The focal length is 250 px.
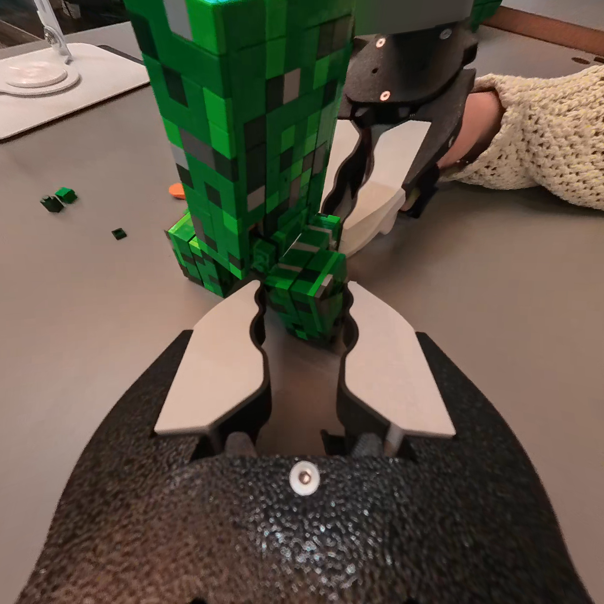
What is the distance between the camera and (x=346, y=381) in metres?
0.07

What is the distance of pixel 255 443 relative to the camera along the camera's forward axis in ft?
0.45

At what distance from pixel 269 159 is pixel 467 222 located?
9.05 inches

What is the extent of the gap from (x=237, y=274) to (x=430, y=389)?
0.10m

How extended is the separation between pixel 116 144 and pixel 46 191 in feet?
0.27

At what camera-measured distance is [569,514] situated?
0.13 m

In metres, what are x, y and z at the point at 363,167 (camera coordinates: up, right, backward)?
(0.102, 0.046, -0.192)

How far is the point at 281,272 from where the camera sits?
12.9 cm

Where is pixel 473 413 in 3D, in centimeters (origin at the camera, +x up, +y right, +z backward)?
(-2.9, 4.4, -6.5)

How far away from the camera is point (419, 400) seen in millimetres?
69

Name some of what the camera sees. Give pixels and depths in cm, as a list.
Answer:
- grey table [98, 310]: 16.7 cm

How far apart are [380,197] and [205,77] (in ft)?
0.38

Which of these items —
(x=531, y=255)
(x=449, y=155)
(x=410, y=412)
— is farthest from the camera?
(x=531, y=255)

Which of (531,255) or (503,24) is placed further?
(503,24)

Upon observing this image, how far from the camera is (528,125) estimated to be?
215 mm

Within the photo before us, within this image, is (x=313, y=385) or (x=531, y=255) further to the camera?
(x=531, y=255)

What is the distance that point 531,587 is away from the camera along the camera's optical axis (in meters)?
0.04

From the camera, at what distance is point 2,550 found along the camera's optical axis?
0.11 m
